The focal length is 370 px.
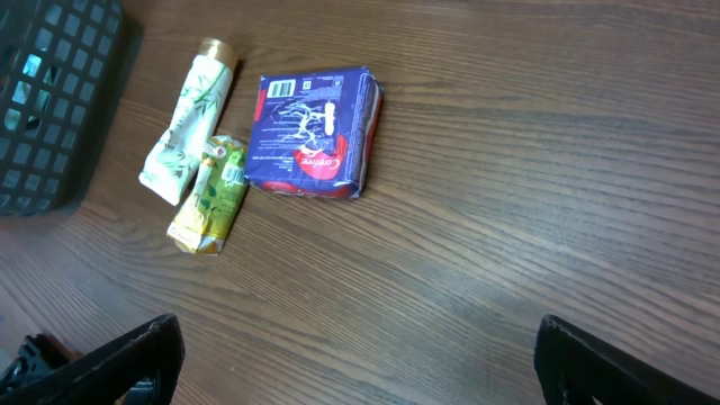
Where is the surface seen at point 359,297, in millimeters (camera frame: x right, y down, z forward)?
(3, 95, 357)

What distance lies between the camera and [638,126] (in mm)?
297

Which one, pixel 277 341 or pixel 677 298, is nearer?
pixel 677 298

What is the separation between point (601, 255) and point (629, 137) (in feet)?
0.33

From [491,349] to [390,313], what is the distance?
0.09 m

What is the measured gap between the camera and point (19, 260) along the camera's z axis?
588 millimetres

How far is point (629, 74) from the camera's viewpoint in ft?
1.01

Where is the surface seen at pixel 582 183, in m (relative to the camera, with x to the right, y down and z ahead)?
(0.189, -0.014, 0.304)

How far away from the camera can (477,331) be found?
0.31 metres

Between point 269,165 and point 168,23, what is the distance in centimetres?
37.8

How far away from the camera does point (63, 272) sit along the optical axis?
53.9cm

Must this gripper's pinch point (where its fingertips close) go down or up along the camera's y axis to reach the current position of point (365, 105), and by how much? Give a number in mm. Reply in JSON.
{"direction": "up", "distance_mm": 125}

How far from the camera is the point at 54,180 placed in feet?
1.72

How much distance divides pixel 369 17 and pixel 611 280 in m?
0.36

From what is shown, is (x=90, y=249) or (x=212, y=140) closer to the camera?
(x=212, y=140)

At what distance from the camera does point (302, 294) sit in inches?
15.02

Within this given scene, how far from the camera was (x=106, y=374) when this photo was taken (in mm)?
67

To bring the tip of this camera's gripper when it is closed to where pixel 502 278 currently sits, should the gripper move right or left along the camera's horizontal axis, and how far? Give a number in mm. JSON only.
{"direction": "right", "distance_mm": 125}

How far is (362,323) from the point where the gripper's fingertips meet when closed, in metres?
0.27

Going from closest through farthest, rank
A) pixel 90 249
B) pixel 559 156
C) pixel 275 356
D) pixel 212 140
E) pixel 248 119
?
1. pixel 559 156
2. pixel 275 356
3. pixel 212 140
4. pixel 248 119
5. pixel 90 249

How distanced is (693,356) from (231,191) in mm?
432

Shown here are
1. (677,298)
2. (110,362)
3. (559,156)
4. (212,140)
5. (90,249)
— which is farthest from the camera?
(90,249)

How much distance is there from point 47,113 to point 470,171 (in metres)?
0.56

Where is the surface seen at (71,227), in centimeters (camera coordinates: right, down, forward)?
(-43.6, 4.2, 55.3)

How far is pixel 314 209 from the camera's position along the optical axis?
396 mm

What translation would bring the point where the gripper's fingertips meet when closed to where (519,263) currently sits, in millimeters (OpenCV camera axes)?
(139, 19, 215)
